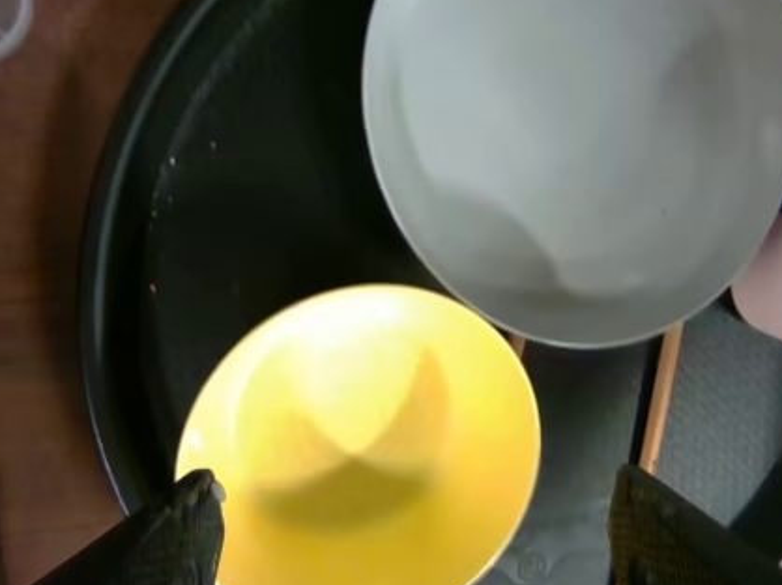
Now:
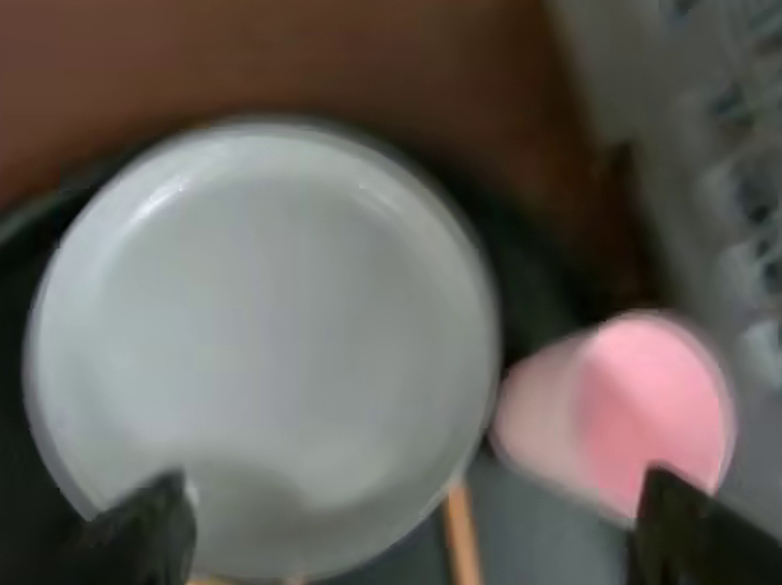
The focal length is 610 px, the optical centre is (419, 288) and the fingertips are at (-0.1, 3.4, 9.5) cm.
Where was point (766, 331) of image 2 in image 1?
out of view
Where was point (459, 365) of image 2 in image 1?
[744, 195]
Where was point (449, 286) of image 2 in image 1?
[765, 101]
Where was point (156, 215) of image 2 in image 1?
out of view
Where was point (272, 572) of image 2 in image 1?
[505, 324]
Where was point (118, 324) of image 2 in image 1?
[431, 38]
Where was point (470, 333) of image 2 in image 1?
[772, 162]
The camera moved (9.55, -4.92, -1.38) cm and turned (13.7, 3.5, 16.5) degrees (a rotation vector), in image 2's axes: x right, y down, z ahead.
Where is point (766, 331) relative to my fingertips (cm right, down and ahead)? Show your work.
Same point in image 1: out of view, so can't triangulate
Depth ≈ 29.4 cm
Right of the camera ≈ 16.9 cm
Down from the camera ≈ 2.1 cm
From the fingertips = (right, down, depth) − fingertips = (16.9, 2.1, 29.4) − (-0.1, 3.4, 9.5) = (17.0, -1.3, 19.9) cm
Would closing now pinch that exact spot? no
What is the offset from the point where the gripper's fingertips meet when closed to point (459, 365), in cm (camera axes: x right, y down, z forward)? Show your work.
Same point in image 1: (744, 195)
Lens distortion: small
With the camera's turn undone = (744, 195) rotated by (-13.7, -3.5, -16.5) degrees = (674, 262)
Disparity in x = 674 − 459 = 215 px
Pixels from centre = 674 − 419 = 255 px
Depth = (focal length × move right − pixels from centre × move ahead) / disparity = (610 × 9.55 − 255 × (-1.38)) / 215 = (5825.5 − (-351.9)) / 215 = 6177.4 / 215 = 28.7 cm
Right of the camera = (x − centre x) × depth / focal length = (459 − 419) × 28.7 / 610 = 1.9 cm
Down from the camera = (y − centre y) × depth / focal length = (365 − 288) × 28.7 / 610 = 3.6 cm
From the fingertips = (right, down, depth) − fingertips = (1.9, 3.6, 28.7) − (-0.1, 3.4, 9.5) = (2.0, 0.2, 19.2) cm
Would closing now pinch that exact spot? no
